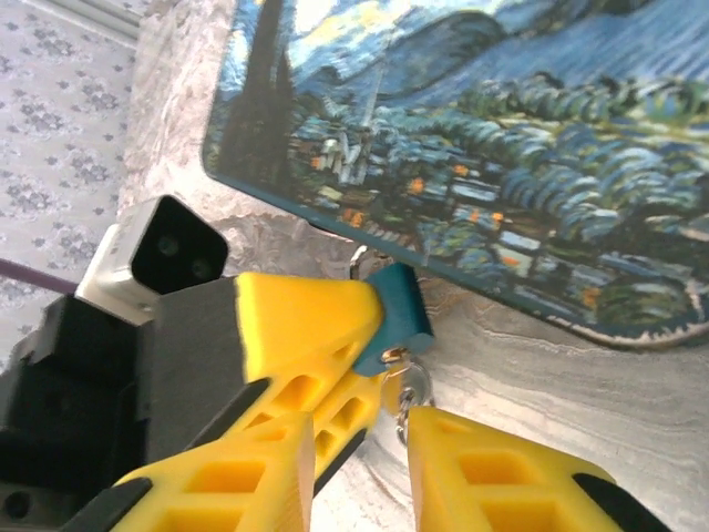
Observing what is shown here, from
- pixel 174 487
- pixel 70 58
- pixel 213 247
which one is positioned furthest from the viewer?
pixel 70 58

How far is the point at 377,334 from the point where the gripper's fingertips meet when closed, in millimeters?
33

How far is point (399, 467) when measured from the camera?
0.565 feet

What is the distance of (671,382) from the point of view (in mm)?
110

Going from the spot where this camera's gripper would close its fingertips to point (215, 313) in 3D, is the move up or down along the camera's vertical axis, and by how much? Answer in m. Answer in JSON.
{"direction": "up", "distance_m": 0.022}

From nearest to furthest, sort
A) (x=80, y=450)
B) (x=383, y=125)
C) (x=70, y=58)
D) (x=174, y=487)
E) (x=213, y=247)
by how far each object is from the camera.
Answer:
(x=174, y=487) < (x=383, y=125) < (x=80, y=450) < (x=213, y=247) < (x=70, y=58)

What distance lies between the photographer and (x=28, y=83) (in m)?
0.59

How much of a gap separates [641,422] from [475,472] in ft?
0.23

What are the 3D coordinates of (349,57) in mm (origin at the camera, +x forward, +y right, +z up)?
(105, -2, 51)

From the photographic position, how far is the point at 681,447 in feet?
0.35

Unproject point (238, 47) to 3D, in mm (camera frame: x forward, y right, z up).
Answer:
(158, -43, 81)

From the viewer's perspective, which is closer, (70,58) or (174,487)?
(174,487)

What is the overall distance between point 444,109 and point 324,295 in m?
0.06

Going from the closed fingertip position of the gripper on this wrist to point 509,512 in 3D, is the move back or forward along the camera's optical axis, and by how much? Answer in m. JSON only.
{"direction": "back", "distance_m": 0.034}

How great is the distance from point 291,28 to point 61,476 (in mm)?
140

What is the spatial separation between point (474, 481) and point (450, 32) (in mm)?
82

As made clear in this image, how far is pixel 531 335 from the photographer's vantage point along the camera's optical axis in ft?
0.46

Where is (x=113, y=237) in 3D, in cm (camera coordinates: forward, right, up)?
(17.8, -10.0, 1.2)

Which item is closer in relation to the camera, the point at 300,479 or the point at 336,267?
the point at 300,479

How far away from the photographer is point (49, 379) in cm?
11.5

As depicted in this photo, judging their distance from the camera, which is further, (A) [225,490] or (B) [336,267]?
(B) [336,267]

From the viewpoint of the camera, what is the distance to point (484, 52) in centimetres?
7.6

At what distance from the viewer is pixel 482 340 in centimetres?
15.2

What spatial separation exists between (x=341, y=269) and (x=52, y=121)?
2.000 ft

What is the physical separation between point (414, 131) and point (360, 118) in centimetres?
1.8

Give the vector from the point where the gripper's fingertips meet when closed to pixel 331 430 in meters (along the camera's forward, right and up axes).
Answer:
(0.035, -0.008, -0.013)

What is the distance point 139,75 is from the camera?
594mm
